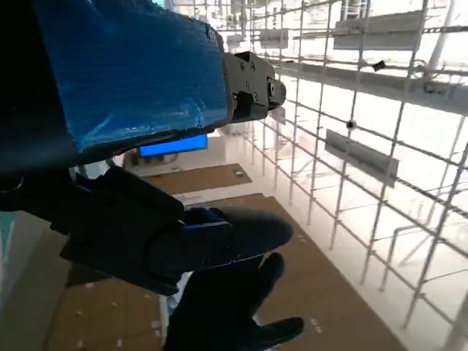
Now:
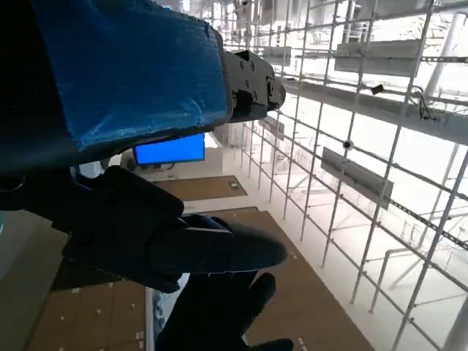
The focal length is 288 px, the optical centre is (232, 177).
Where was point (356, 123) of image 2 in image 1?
[358, 102]
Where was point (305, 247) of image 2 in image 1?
[313, 230]
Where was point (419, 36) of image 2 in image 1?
[420, 8]
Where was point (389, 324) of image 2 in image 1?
[400, 300]
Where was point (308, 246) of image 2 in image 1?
[316, 229]
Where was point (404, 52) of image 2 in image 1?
[404, 25]
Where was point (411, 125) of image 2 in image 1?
[415, 100]
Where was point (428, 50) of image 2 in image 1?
[430, 22]
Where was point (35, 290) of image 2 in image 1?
[51, 287]
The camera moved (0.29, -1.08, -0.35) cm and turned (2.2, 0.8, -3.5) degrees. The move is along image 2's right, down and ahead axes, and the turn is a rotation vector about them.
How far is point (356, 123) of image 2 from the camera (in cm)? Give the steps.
Same point in image 1: (358, 102)
Lens distortion: small
Without the rotation = (358, 102) rotated by (-2.2, -0.8, 3.5) degrees = (356, 122)
Shift in y = 122 - 123 = -1 px, too small to triangulate
Estimated depth ≈ 288.8 cm
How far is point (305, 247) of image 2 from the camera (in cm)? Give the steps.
Same point in image 1: (313, 230)
Lens distortion: small
Without the rotation = (313, 230) rotated by (-2.2, -0.8, 3.5) degrees = (306, 246)
Shift in x = 306 - 305 = 1 px, too small to triangulate
Estimated depth ≈ 319.7 cm
